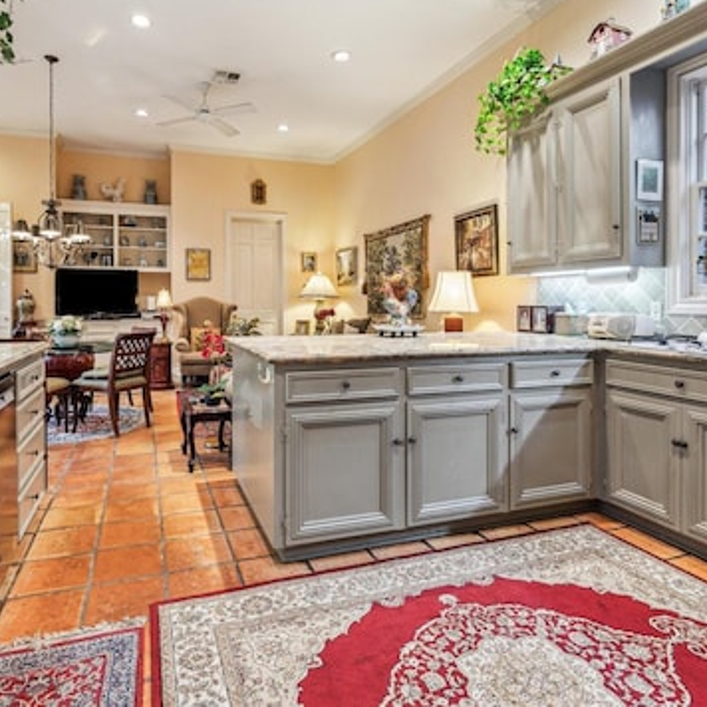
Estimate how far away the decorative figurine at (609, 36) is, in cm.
297.3
